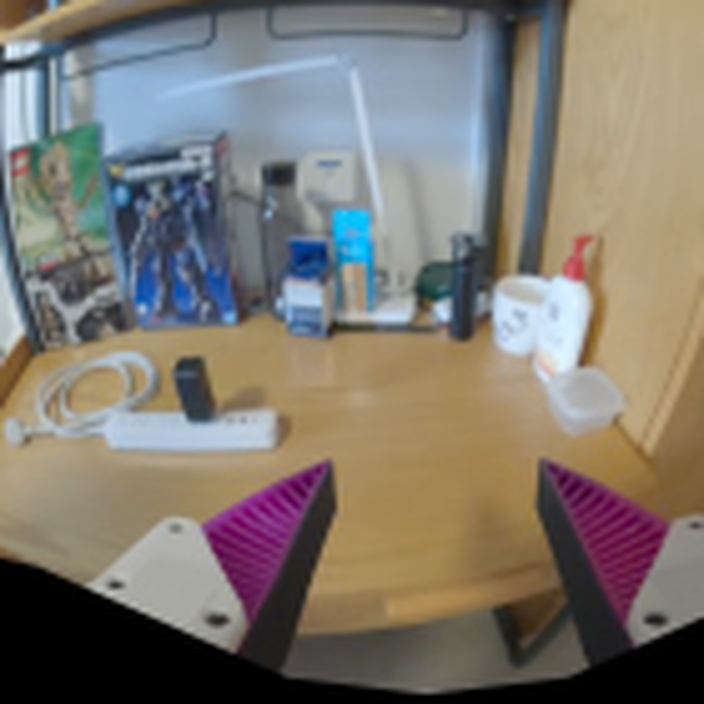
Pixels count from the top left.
How far into the scene is the white power strip seen at (x=153, y=429), counting from the camera?
Answer: 18.9 inches
What's the range from the camera to the white box seen at (x=570, y=389)?
Answer: 18.9 inches
From the camera, how far is the surface at (x=681, y=294)?
Answer: 13.6 inches
What's the depth to the dark cup seen at (x=455, y=294)?
Answer: 24.6 inches
Depth estimate for the dark plug seen at (x=198, y=384), please.
Answer: 18.4 inches
Quick one: depth of the wooden cabinet seen at (x=696, y=37)?
Answer: 8.8 inches
